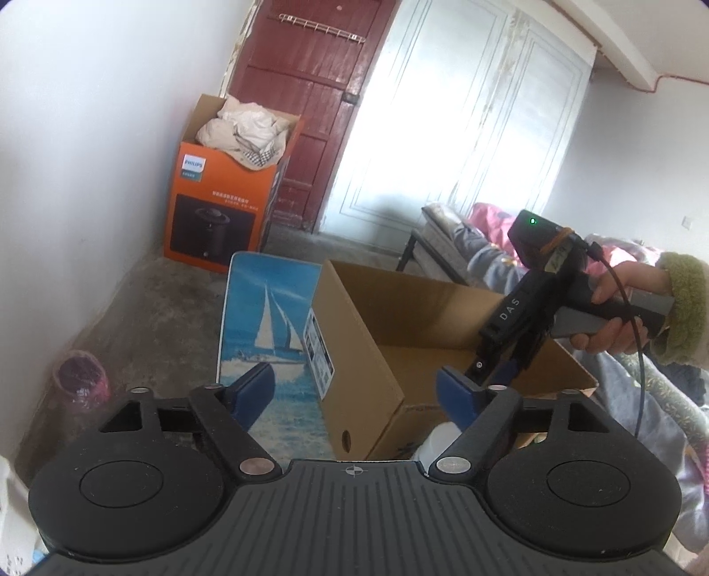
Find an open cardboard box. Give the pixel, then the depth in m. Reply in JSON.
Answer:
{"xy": [364, 355], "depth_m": 0.255}

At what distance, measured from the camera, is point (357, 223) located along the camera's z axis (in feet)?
7.304

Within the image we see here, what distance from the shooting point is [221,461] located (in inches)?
2.54

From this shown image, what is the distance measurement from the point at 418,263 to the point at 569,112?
6.472 ft

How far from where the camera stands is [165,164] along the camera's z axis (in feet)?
3.948

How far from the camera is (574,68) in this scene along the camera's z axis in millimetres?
1788

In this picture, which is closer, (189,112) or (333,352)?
(333,352)

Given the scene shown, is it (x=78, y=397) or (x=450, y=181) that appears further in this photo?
(x=450, y=181)

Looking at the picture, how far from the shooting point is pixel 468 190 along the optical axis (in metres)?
2.231

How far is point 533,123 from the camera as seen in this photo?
2016 millimetres

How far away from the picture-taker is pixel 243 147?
1162 millimetres

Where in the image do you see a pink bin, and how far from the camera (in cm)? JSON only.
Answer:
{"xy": [82, 383], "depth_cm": 58.6}

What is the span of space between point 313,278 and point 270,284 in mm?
96

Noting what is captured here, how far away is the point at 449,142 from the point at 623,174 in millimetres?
1570

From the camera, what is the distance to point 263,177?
3.942 ft

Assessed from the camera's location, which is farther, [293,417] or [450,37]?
[450,37]

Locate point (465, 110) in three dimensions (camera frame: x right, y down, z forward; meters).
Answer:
(0.730, -1.236, 1.922)

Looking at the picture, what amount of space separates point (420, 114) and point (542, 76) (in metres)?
1.095

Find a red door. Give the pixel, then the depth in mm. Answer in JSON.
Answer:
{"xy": [306, 102], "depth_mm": 1764}

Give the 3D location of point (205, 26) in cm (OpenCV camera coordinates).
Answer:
(-63.3, -112.4, 95.5)
